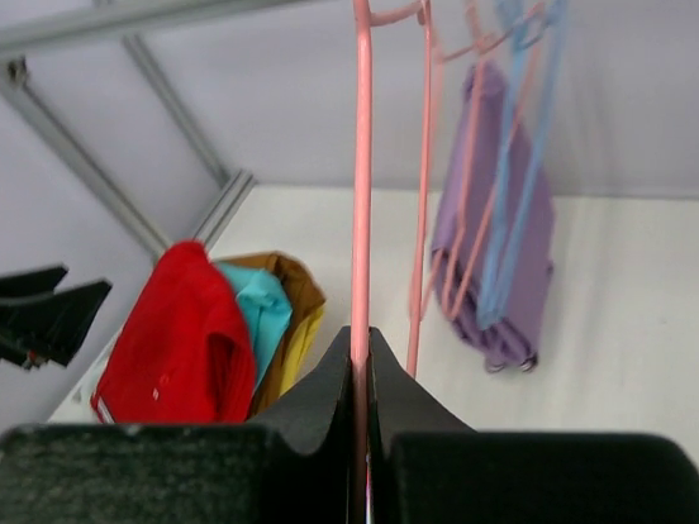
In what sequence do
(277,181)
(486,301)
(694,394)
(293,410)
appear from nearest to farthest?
1. (293,410)
2. (486,301)
3. (694,394)
4. (277,181)

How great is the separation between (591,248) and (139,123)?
86.7 cm

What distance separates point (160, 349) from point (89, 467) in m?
0.634

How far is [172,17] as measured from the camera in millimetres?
532

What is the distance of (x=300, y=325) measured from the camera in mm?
614

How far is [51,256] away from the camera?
871 mm

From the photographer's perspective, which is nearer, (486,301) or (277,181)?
(486,301)

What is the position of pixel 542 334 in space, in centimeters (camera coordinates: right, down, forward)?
(26.2, 9.9, 66.0)

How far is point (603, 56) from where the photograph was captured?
0.640m

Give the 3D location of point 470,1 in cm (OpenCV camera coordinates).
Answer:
(15.8, -33.9, 64.4)

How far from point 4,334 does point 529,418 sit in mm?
552

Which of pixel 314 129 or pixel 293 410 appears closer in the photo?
pixel 293 410

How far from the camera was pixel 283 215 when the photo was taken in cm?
103.6

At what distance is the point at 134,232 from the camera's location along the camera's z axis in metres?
0.917

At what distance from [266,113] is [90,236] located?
404 millimetres

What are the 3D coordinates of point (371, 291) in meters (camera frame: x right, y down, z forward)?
(0.037, 0.049, 0.814)

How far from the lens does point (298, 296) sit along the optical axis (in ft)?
2.030

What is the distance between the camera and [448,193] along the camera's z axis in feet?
1.541

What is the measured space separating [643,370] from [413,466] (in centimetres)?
66.3

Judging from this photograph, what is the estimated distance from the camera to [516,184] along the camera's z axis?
562 mm

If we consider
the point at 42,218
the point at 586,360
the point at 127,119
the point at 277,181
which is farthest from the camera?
the point at 277,181

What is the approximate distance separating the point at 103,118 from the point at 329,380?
992 mm

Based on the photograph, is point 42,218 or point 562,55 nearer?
point 562,55
